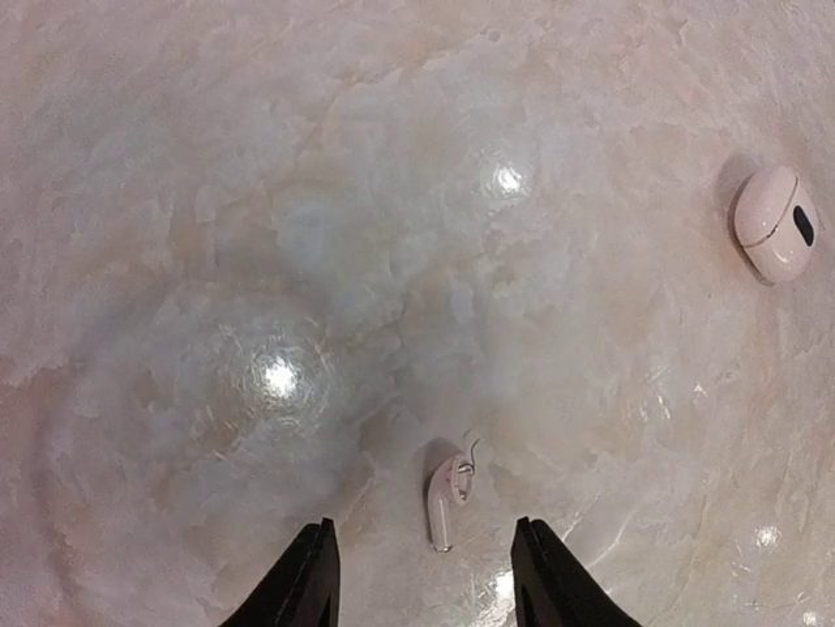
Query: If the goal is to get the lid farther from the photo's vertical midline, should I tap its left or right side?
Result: left
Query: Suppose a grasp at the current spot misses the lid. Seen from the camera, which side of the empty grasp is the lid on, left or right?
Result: right
